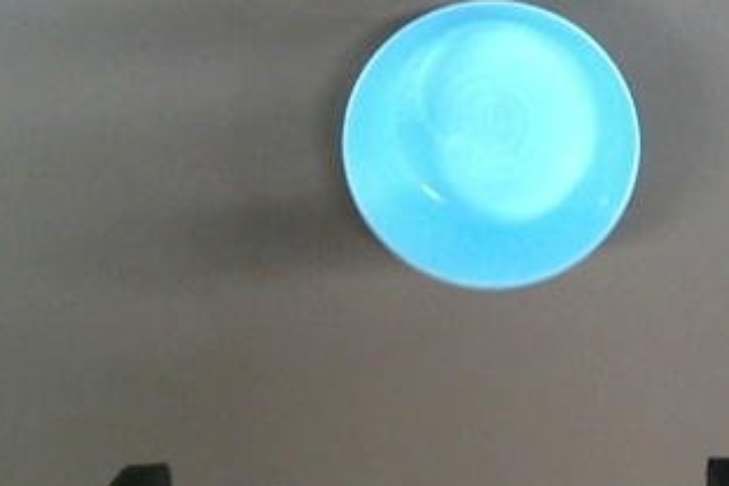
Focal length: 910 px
Query: How far should the jaws open to grab the blue bowl @ <491, 132>? A rough figure will do.
Result: The blue bowl @ <491, 132> is approximately 12 centimetres in width.
Query: please estimate depth for the blue bowl @ <491, 132>
A rough figure will do.
Result: By my estimate, the blue bowl @ <491, 132> is 40 centimetres from the camera.
